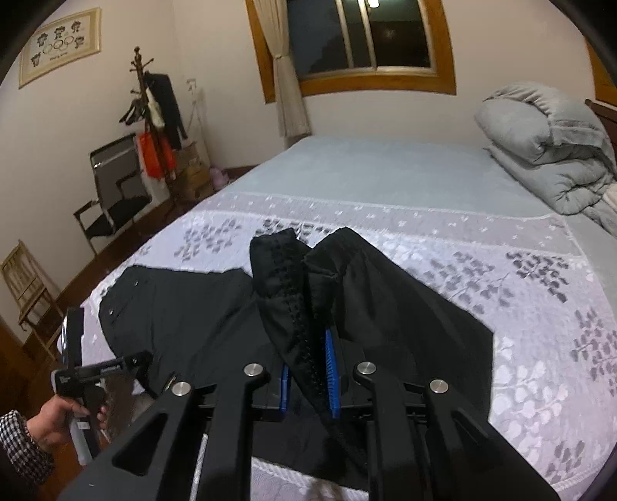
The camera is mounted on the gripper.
Q1. How far is point (179, 387) from me, looking through this camera?
A1. approx. 6.1 cm

Q2. What is the true 3D distance from point (380, 210) to point (337, 97)?
A2. approx. 149.8 cm

Q3. Point (380, 210) is how far from the camera?
A3. approx. 59.0 cm

